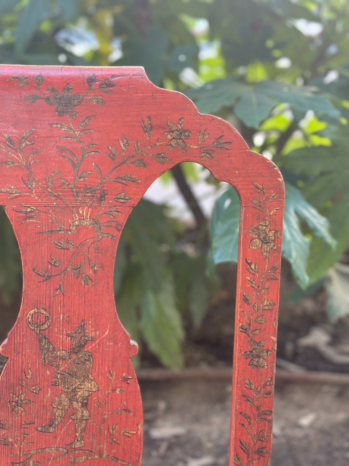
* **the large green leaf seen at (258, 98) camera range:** 116.0 cm.
